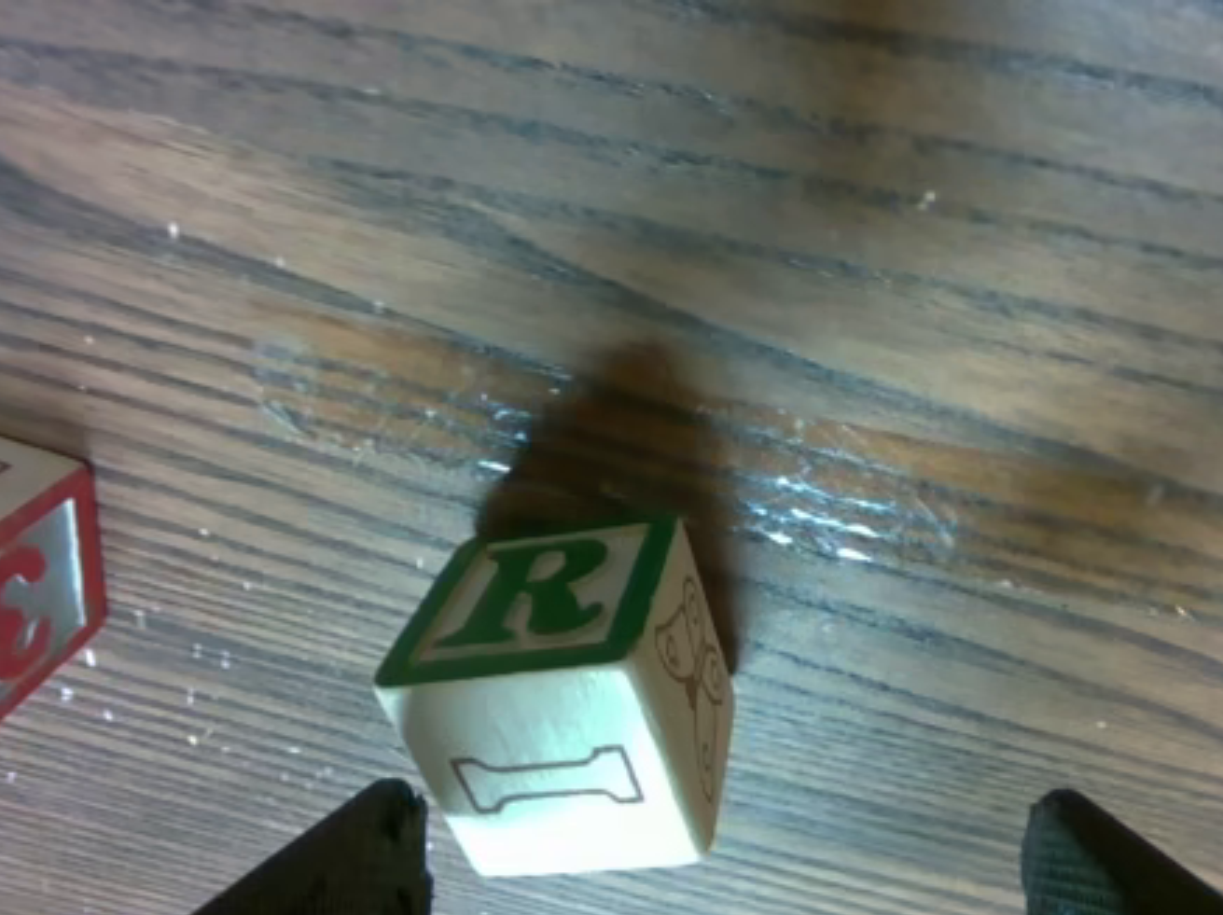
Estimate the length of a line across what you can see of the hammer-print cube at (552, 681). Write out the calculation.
Actual size ≈ 3.9 cm
Edges: (535, 539), (575, 870)
Apparent size = √((575 - 535)² + (870 - 539)²) = 333 px
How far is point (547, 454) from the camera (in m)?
0.111
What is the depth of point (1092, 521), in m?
0.108
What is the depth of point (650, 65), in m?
0.088
